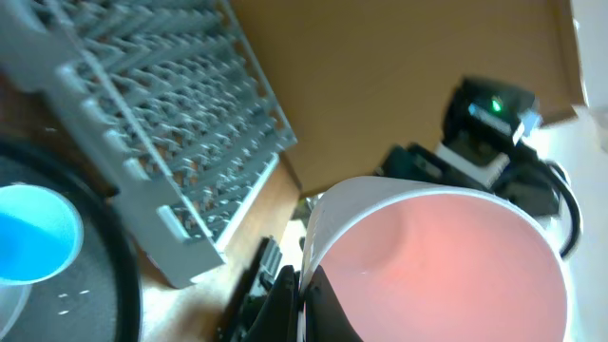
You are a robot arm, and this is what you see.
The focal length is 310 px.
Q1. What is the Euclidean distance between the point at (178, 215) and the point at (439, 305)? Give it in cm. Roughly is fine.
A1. 35 centimetres

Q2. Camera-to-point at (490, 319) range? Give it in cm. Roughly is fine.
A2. 12 centimetres

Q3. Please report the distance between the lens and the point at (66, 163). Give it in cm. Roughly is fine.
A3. 35 centimetres

